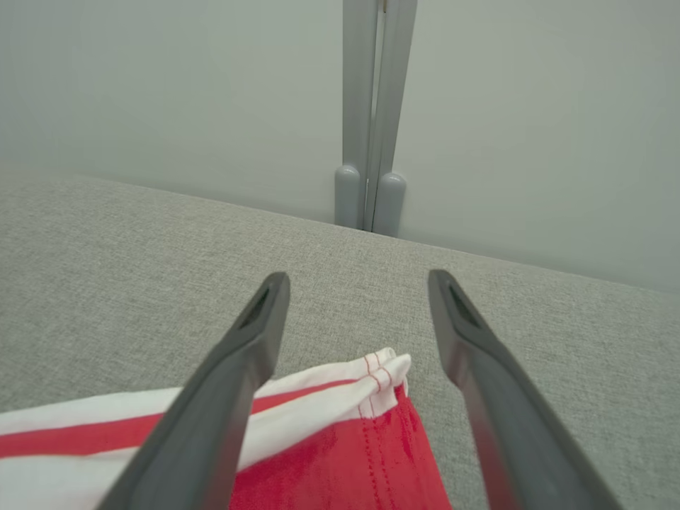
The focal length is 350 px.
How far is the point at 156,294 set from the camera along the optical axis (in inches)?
7.78

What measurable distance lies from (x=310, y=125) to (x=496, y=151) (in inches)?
9.82

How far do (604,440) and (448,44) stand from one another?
1.242 ft

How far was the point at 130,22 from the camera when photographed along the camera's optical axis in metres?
0.454

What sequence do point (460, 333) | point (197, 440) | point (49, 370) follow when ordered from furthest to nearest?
point (49, 370), point (460, 333), point (197, 440)

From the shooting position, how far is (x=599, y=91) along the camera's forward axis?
1.165 ft

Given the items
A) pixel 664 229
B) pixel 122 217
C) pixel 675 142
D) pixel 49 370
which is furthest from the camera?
pixel 664 229

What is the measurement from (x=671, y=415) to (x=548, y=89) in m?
0.338

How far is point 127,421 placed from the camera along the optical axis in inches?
5.37

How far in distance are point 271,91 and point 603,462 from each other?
0.492 meters

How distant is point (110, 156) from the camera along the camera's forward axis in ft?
2.149

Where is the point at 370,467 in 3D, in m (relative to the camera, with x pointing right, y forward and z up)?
(0.011, 0.131, -0.080)

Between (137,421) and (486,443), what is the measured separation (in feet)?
0.433

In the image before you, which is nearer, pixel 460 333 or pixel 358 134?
pixel 460 333

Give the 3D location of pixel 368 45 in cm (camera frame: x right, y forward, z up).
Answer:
(3.3, 39.3, 23.9)

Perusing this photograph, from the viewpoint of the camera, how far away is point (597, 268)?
1.666 feet

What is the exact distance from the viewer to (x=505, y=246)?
1.753ft

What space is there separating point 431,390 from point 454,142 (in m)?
0.364

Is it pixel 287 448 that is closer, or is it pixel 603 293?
pixel 287 448

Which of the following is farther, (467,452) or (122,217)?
(122,217)

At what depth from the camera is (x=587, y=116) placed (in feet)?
1.232

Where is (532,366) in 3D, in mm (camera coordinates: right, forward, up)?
(97, 174, -56)

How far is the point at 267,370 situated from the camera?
84 mm
